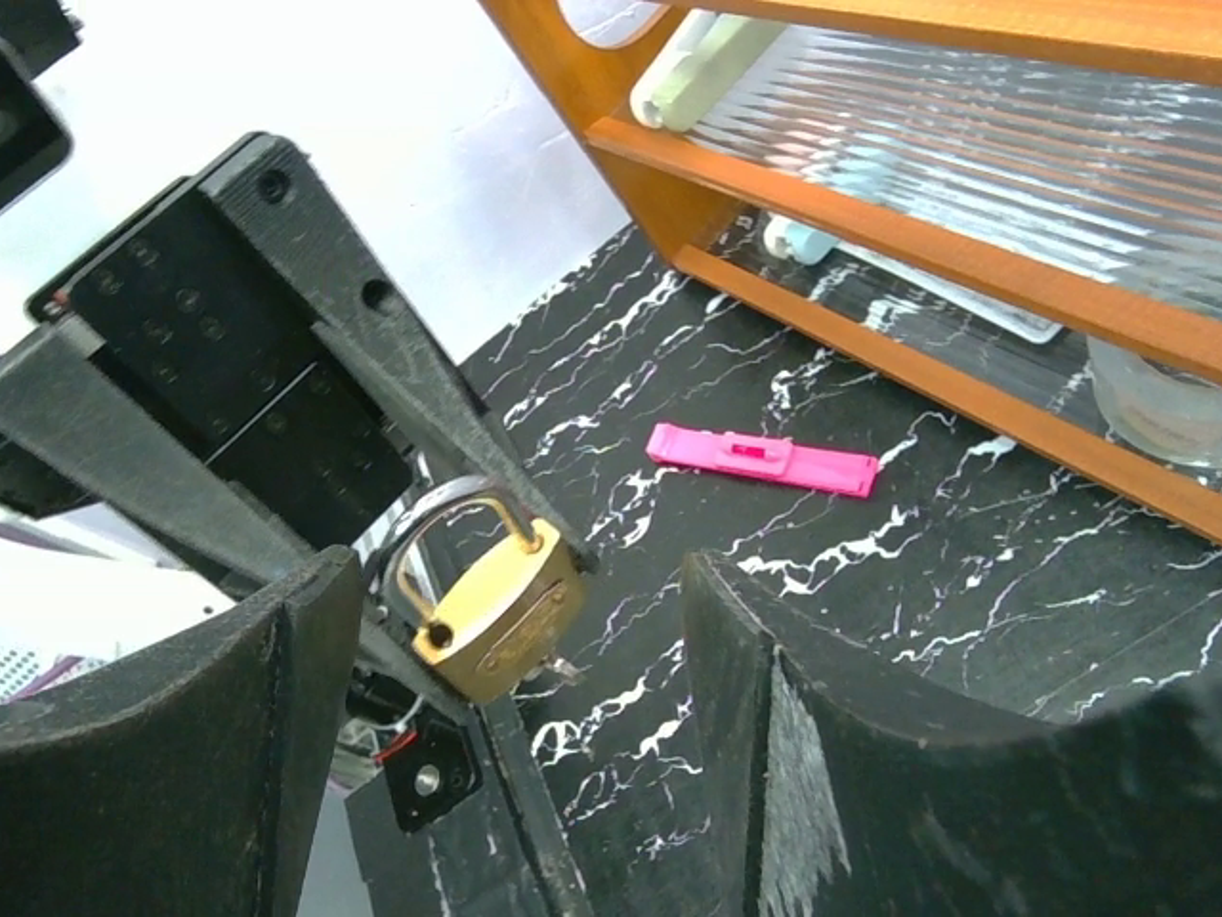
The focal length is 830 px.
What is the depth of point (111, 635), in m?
0.468
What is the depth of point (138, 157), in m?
0.607
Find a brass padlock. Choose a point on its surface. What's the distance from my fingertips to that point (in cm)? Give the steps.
Where the fingertips would meet: at (517, 565), depth ≈ 14.9 cm
Brass padlock: at (495, 625), depth ≈ 16.5 cm
Forward = object depth - fingertip depth = 16.5 - 14.9 = 1.6 cm
Right of the fingertips ≈ -0.5 cm
Down from the fingertips ≈ 1.4 cm
Total distance = sqrt(forward^2 + right^2 + down^2) = sqrt(1.6^2 + (-0.5)^2 + 1.4^2) = 2.2 cm
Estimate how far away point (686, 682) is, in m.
0.510
